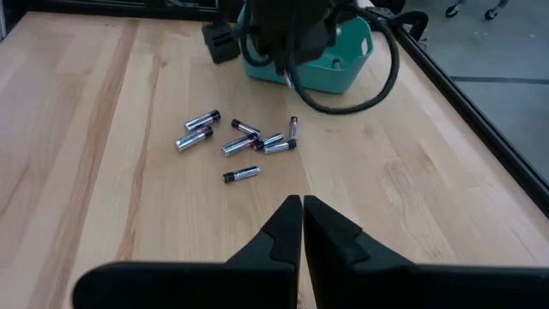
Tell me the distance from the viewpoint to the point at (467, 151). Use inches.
16.3
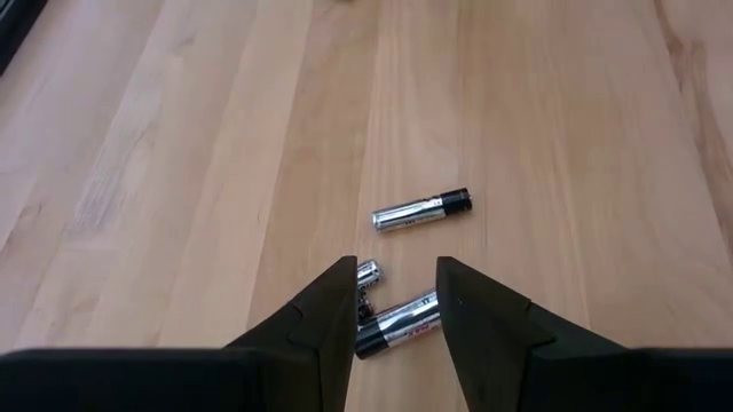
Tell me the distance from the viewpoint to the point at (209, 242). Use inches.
7.5
